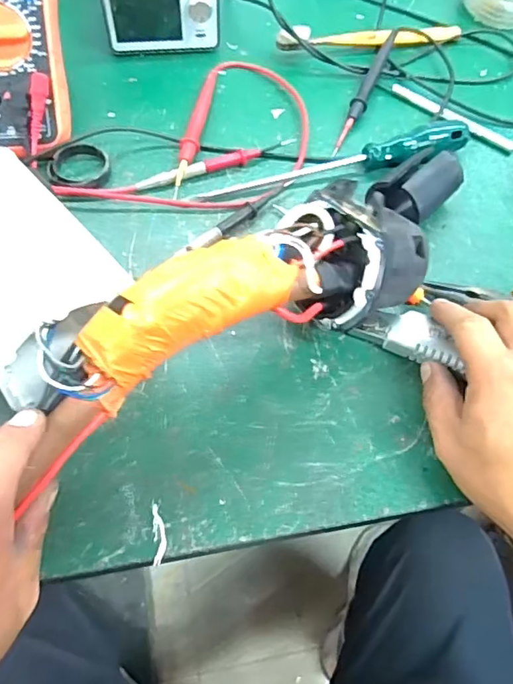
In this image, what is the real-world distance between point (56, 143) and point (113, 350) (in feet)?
0.797

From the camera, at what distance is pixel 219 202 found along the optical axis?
15.57 inches

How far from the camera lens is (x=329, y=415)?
1.037 feet

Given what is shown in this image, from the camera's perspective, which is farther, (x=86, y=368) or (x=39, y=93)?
(x=39, y=93)

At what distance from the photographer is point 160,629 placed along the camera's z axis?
0.944 meters

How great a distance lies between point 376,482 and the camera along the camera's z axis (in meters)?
0.297

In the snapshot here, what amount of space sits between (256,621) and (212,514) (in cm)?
79.7

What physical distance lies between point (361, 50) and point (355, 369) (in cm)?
33.3

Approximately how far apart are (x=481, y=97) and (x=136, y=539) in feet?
1.514

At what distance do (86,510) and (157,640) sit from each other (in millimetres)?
795

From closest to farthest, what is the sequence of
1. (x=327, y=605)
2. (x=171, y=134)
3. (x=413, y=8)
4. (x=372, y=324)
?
(x=372, y=324)
(x=171, y=134)
(x=413, y=8)
(x=327, y=605)

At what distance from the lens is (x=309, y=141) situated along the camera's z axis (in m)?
0.433

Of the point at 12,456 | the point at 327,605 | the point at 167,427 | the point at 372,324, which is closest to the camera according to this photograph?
the point at 12,456

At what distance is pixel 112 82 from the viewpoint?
466 millimetres

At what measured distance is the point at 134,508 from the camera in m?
0.282

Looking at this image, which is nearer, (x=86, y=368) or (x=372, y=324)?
(x=86, y=368)

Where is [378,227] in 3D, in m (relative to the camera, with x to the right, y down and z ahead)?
(0.065, -0.061, 0.279)

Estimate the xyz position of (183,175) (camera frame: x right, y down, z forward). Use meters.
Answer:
(-0.055, -0.126, 0.397)

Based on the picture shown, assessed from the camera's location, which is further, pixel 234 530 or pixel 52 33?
pixel 52 33

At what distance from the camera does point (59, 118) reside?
39.1cm

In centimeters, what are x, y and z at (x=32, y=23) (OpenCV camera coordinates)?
(-16.0, -22.8, 37.6)

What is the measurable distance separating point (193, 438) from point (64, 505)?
77 mm

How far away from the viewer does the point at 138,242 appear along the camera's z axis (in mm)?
373
